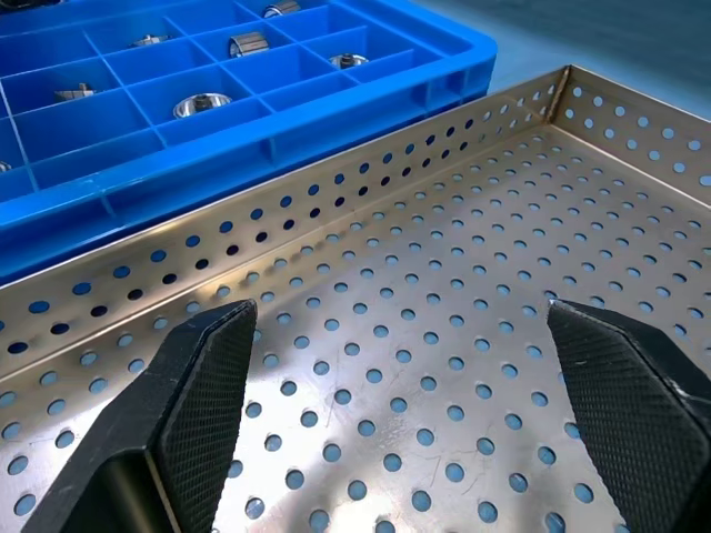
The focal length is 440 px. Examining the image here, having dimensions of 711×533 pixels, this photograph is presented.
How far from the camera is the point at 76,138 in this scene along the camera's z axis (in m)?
0.24

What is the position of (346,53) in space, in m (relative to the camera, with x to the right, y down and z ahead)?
(-0.002, -0.153, 0.311)

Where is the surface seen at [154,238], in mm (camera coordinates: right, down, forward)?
(-75, -12, 169)

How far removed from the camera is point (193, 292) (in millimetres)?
195

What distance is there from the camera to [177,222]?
171mm

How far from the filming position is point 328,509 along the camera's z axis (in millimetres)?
138

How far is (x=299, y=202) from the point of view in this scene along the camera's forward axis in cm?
20.5

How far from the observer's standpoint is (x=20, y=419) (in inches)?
6.12

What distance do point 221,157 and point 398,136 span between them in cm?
8.7

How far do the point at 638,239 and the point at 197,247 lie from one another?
0.704ft

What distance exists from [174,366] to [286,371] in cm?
10.7

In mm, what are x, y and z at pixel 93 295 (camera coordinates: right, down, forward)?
(-99, 11, 170)

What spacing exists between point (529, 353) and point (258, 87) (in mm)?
232

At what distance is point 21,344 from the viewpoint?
0.16 metres

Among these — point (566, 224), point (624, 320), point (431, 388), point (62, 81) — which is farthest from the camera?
point (62, 81)

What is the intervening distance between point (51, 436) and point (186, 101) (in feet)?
0.60

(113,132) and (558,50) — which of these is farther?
(558,50)

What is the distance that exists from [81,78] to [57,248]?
0.562ft

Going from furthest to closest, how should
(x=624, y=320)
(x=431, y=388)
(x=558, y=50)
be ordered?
(x=558, y=50)
(x=431, y=388)
(x=624, y=320)

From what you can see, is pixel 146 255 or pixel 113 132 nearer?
pixel 146 255

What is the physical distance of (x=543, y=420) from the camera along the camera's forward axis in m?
0.16

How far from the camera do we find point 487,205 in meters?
0.24

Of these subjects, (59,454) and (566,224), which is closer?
(59,454)
